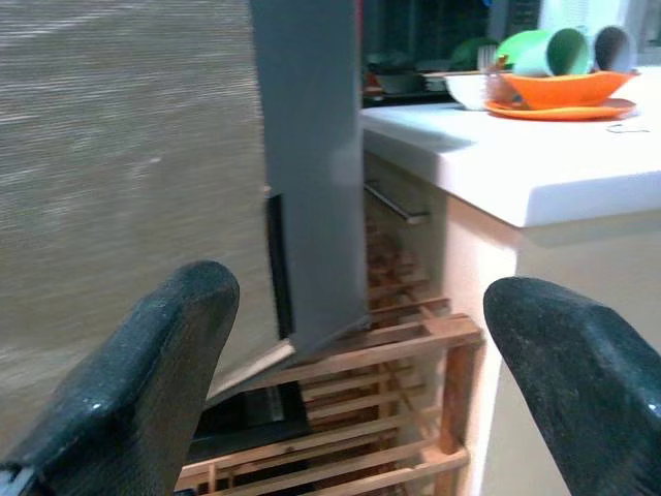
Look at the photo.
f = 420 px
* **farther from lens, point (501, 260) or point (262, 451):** Point (262, 451)
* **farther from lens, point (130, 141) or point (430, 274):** Point (430, 274)
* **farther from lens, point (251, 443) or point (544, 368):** Point (251, 443)
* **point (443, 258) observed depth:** 0.458 m
